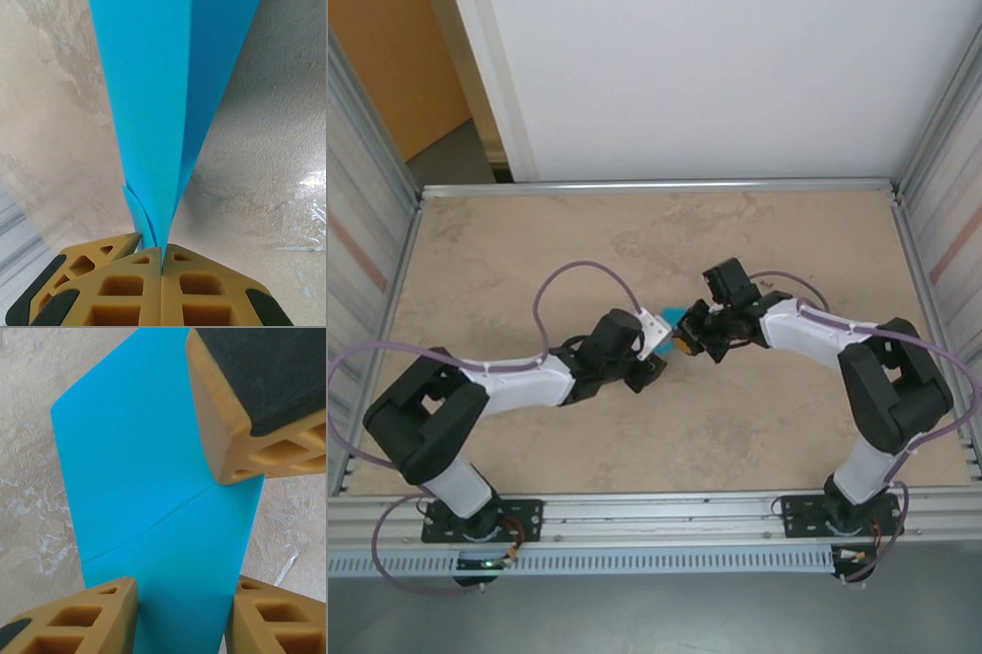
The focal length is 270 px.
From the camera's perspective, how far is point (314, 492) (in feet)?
0.474

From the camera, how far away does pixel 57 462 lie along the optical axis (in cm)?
16.2

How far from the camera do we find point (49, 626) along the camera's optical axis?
0.205ft

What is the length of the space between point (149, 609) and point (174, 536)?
0.029 metres

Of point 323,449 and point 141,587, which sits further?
point 141,587

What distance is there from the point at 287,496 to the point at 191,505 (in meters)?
0.079

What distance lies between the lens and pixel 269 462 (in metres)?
0.061

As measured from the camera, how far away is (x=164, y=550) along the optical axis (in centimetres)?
9.7

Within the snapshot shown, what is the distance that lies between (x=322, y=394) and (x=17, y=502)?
16.1 cm

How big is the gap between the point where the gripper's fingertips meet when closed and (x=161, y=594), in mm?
6

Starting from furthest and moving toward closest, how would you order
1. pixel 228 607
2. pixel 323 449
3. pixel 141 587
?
pixel 141 587
pixel 228 607
pixel 323 449

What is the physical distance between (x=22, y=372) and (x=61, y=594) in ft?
0.495

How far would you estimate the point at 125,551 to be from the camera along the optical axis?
11.2 cm

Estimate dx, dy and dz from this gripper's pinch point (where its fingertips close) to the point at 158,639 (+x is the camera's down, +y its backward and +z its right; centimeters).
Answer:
(1.8, 0.3, -0.6)

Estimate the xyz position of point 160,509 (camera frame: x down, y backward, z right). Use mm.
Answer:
(7, -103, -1)

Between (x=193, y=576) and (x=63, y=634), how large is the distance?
42 mm

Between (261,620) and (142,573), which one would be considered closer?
(261,620)

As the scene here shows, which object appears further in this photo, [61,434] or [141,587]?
[61,434]

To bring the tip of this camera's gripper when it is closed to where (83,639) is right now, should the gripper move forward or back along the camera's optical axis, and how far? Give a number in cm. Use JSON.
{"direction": "back", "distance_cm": 3.6}

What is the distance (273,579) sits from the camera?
0.132 meters

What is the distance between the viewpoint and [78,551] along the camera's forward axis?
0.144 metres

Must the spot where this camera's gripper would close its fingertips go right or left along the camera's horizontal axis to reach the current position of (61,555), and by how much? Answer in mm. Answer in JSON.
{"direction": "left", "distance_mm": 59}

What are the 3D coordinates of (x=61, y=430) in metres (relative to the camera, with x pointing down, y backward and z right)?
(-0.035, -0.156, -0.059)

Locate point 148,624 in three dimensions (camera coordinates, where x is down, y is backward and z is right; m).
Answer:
(0.048, -0.096, -0.005)

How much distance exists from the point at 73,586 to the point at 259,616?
104 mm

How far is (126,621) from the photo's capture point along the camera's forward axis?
0.248ft

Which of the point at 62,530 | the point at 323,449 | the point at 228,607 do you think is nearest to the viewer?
the point at 323,449
